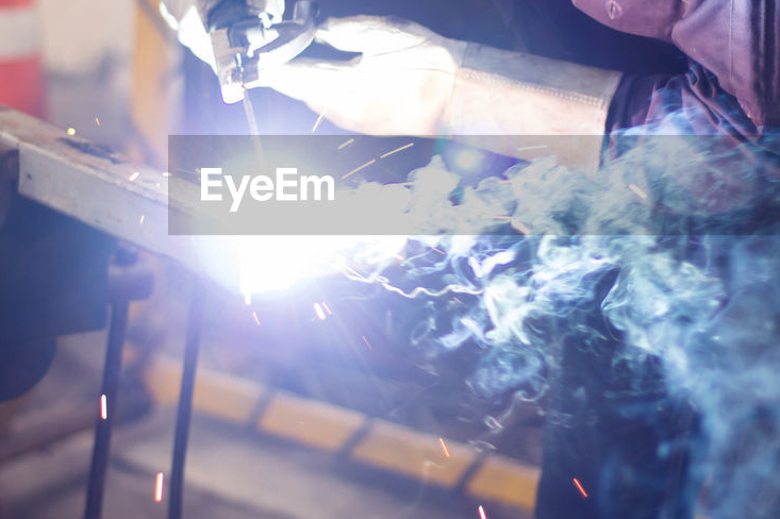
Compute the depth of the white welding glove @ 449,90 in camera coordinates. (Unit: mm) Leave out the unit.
1501
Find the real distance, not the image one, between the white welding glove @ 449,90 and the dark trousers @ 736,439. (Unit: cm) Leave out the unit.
47.9
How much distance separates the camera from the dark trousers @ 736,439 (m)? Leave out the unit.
1.476
